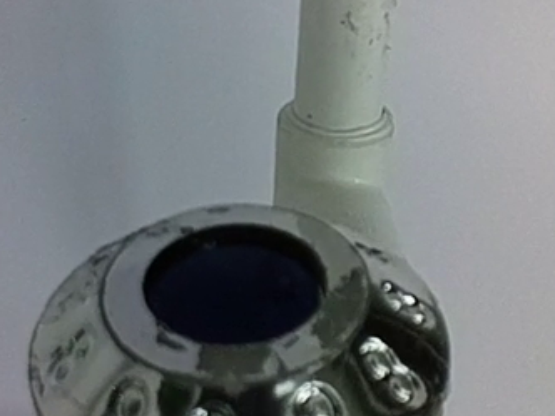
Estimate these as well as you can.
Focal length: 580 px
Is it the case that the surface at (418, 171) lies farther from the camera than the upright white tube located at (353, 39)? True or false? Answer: true
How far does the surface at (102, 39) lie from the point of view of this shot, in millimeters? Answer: It's roughly 484 millimeters from the lens.
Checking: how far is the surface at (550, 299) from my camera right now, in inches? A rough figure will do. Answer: I'd estimate 25 inches.
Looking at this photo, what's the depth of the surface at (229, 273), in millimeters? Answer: Approximately 72 millimeters.
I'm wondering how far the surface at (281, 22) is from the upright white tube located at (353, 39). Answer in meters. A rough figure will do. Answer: Roughly 0.38 meters.
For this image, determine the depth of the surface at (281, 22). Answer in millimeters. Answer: It's about 496 millimeters away.
